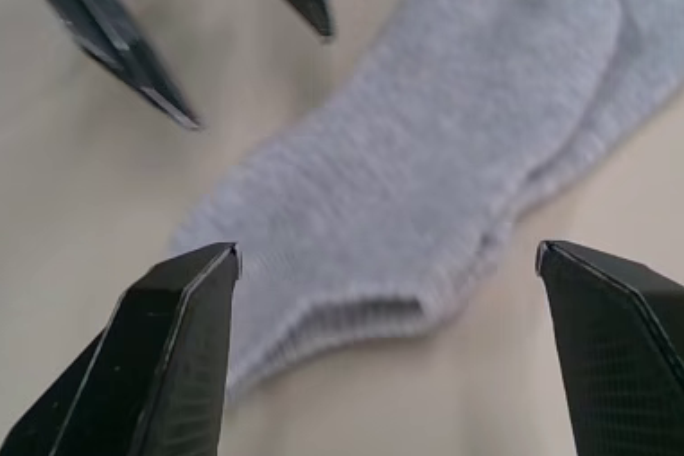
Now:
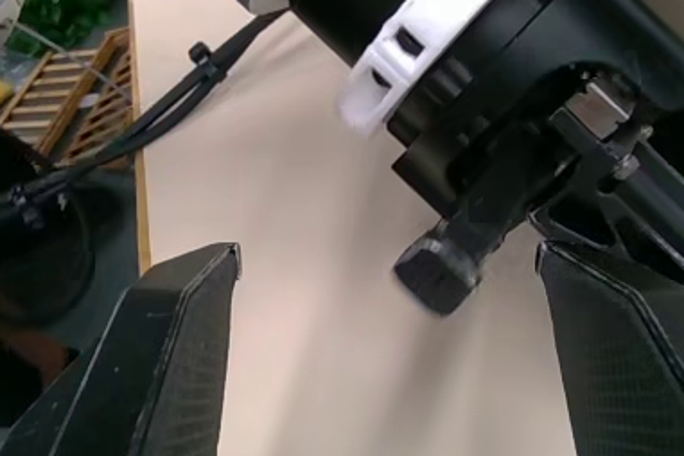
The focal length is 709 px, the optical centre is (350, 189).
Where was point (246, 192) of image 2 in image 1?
out of view
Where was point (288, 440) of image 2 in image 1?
out of view
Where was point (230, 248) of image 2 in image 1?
on the gripper
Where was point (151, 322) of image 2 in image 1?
on the gripper
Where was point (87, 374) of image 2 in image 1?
on the gripper
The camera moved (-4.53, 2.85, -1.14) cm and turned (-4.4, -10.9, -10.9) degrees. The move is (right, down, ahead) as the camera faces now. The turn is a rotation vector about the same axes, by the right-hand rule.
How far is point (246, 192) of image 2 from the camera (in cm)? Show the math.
Match in image 1: out of view, so can't triangulate
Depth ~ 25.2 cm
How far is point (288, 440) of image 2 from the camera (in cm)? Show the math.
Match in image 1: out of view, so can't triangulate
Depth ~ 18.8 cm
